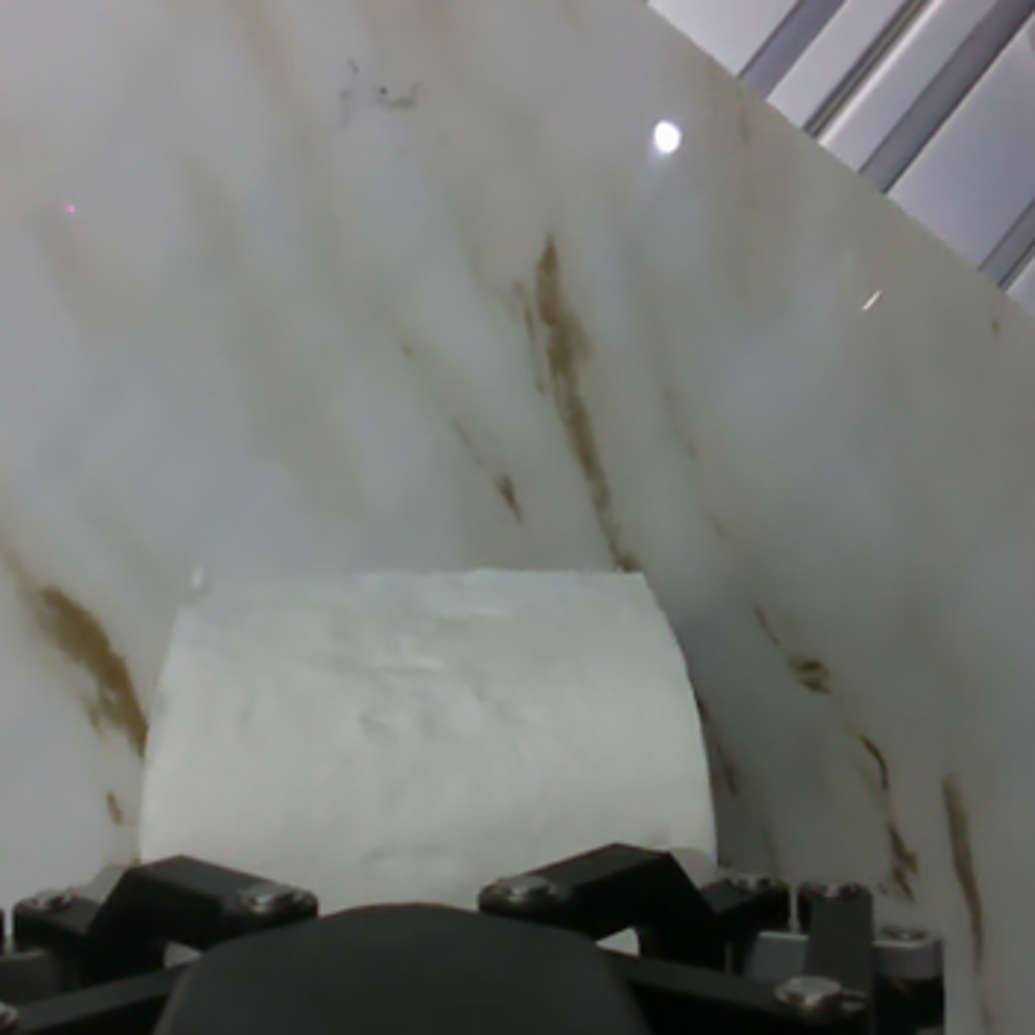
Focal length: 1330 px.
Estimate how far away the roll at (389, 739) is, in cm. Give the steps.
Real size ≈ 10.4 cm
Edge pixels: (148, 745), (701, 733)
Apparent size = √((701 - 148)² + (745 - 733)²) = 553 px
Distance from the camera = focal length · real size / apparent size = 1330 · 10.4 / 553 = 25.0 cm
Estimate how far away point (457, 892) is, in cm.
24.1
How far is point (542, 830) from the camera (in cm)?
24.4
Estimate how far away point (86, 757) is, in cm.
33.8
